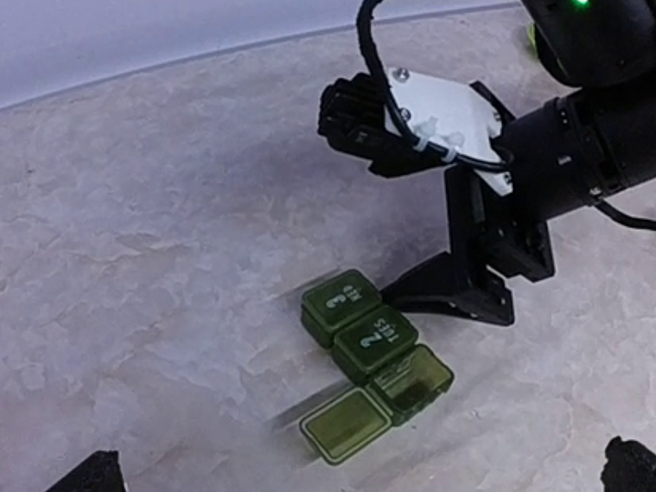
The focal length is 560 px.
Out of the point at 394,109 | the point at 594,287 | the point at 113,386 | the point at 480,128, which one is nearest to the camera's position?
the point at 394,109

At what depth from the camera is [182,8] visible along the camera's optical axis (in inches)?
19.80

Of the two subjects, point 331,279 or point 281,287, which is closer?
point 331,279

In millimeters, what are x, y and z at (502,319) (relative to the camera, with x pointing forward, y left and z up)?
(295, -94, -41)

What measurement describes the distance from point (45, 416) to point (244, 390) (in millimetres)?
109

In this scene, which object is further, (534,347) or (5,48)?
(5,48)

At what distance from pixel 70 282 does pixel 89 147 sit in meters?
0.13

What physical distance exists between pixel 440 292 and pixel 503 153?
0.08m

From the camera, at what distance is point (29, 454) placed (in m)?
0.25

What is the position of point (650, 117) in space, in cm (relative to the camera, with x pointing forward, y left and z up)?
(22.3, -14.7, 5.7)

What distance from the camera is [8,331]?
11.50 inches

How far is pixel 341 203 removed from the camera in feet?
1.30

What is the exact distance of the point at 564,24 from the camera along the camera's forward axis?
0.22 metres

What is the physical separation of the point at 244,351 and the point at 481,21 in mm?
544

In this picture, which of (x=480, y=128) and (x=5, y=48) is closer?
(x=480, y=128)

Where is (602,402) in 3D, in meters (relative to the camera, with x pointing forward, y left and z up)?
(0.302, -0.163, -0.096)

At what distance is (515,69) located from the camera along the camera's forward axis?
1.878ft

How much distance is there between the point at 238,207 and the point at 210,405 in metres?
0.15

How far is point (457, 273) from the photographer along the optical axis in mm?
273

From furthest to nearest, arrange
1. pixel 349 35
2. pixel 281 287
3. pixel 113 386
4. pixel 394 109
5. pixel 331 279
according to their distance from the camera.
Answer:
pixel 349 35 > pixel 281 287 > pixel 331 279 > pixel 113 386 > pixel 394 109

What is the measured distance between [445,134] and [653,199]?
31.5 cm

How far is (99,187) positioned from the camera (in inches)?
14.95

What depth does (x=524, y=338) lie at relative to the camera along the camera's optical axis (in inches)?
13.04
